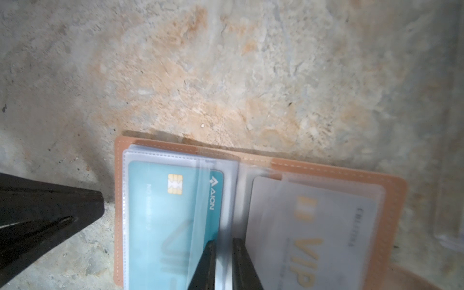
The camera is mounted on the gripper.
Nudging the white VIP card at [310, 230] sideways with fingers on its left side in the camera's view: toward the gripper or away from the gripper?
away from the gripper
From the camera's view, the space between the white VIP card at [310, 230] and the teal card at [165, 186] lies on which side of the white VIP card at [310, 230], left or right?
left
